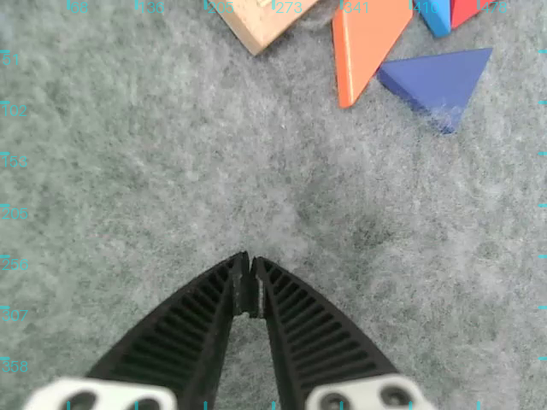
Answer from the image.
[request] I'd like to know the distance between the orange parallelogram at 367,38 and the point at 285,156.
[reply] 5.4 cm
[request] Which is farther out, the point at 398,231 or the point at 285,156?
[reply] The point at 398,231
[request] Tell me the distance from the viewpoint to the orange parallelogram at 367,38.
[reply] 14.4 cm
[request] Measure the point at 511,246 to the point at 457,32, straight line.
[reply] 10.9 cm
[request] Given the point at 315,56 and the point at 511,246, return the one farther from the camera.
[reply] The point at 511,246
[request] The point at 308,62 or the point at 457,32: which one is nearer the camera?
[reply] The point at 308,62
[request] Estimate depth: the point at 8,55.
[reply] 10.4 cm
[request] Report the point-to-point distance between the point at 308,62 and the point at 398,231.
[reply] 7.9 cm
